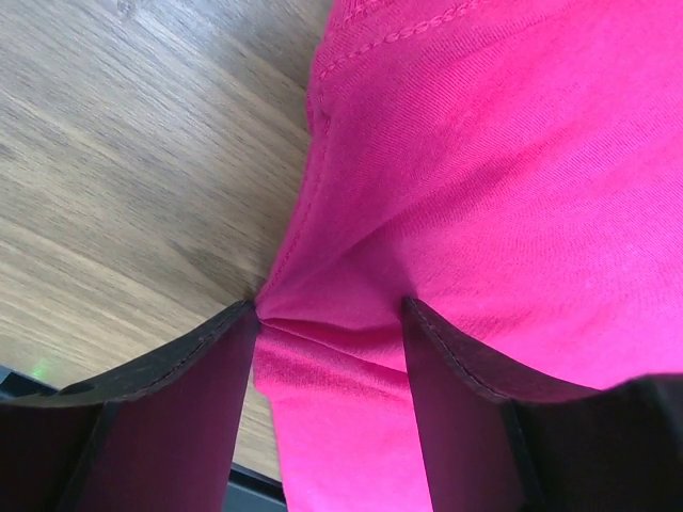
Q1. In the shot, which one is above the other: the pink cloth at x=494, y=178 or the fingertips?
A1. the pink cloth at x=494, y=178

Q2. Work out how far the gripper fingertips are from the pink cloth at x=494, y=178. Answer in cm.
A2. 7.0 cm

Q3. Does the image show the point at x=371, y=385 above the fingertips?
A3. no

